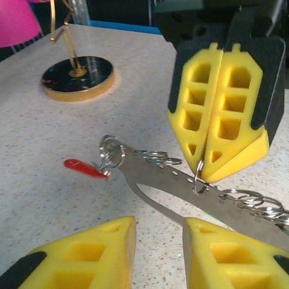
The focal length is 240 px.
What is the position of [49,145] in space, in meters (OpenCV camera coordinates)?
(-0.155, 0.002, 0.392)

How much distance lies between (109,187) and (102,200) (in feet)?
0.071

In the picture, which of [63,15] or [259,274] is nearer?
[259,274]

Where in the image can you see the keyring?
(165, 161)

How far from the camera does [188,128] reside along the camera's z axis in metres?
0.125

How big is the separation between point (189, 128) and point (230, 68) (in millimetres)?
37

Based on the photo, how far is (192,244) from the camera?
0.235 feet

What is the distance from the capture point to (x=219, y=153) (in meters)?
0.112

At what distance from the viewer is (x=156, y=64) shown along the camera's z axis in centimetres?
55.7

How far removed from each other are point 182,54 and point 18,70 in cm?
57.5

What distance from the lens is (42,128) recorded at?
42.2 cm

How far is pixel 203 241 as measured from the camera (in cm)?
7.0

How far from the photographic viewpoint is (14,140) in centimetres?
40.7

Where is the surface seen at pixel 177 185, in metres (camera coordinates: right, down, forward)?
(0.019, 0.023, 0.135)

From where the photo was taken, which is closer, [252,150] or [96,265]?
[96,265]

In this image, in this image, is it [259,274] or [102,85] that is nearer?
[259,274]

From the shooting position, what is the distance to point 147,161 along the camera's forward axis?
144 mm

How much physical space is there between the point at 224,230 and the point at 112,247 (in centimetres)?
3.7
